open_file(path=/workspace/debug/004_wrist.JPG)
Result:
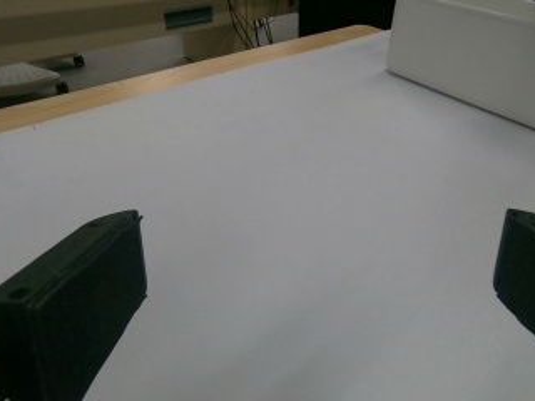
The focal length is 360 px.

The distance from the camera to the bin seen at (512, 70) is 13.7 in.
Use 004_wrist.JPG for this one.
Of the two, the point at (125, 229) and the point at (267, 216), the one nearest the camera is the point at (125, 229).
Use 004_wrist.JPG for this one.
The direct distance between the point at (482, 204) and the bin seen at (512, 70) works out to 6.8 in.
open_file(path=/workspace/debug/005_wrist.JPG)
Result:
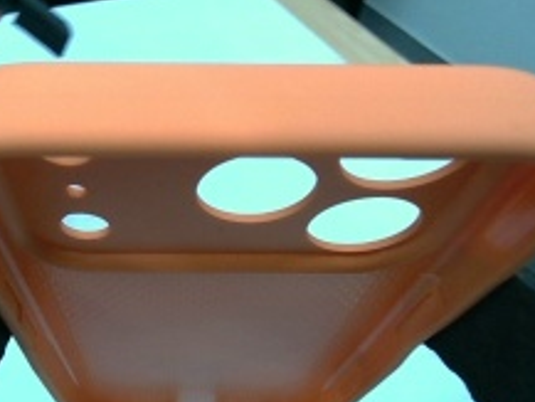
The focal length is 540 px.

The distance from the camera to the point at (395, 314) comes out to 3.8 in.
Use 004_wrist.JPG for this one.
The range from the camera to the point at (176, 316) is 7.7 in.
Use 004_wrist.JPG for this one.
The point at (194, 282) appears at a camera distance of 8.3 in.
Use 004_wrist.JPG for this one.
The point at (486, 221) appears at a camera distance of 10.1 in.
